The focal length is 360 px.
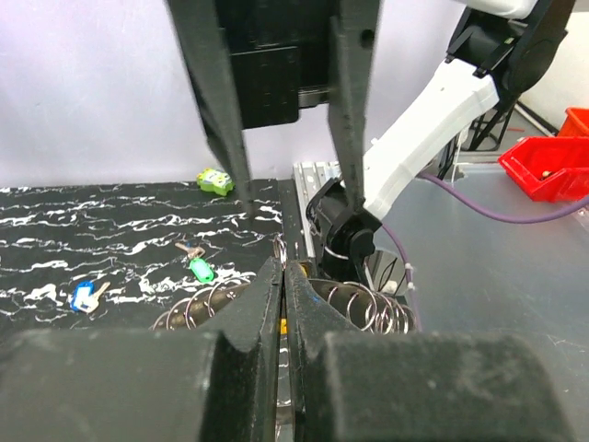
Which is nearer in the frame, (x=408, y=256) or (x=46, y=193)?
(x=408, y=256)

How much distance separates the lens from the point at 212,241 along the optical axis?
0.586 meters

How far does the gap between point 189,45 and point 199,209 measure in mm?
503

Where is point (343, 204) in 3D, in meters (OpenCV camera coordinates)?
(0.068, -0.023, 0.440)

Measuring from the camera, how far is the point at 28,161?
686 millimetres

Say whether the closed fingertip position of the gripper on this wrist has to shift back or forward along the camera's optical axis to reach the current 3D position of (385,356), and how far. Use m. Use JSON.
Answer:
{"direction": "back", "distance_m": 0.117}

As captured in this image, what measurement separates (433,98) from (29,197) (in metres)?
0.699

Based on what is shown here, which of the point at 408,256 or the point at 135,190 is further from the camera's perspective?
the point at 135,190

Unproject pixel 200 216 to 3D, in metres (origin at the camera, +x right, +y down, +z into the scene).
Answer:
(-0.153, -0.012, 0.631)

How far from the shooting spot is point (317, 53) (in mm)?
198

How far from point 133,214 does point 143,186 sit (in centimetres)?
8.2

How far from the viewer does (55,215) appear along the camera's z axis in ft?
2.049

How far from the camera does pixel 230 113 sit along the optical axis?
16.9cm

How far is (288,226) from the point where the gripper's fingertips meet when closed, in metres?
0.476

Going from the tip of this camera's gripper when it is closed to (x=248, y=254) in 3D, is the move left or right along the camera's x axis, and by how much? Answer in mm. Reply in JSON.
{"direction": "left", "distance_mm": 59}

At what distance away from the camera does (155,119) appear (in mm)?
649

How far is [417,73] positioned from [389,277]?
0.368 m

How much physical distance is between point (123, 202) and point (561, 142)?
876 mm

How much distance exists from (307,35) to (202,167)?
1.847 feet

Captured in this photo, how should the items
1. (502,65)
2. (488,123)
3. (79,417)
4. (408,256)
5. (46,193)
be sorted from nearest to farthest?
(79,417)
(502,65)
(408,256)
(46,193)
(488,123)

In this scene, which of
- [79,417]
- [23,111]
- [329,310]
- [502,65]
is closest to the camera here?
[79,417]

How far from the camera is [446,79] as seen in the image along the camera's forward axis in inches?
16.01

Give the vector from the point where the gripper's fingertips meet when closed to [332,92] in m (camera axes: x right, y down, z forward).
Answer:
(0.026, -0.089, 0.045)

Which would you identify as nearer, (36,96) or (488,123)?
(36,96)

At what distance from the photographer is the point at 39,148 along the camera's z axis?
670 millimetres

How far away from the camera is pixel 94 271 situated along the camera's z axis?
1.754 ft

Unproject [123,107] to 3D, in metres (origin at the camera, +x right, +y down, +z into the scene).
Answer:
(-0.289, -0.205, 0.630)
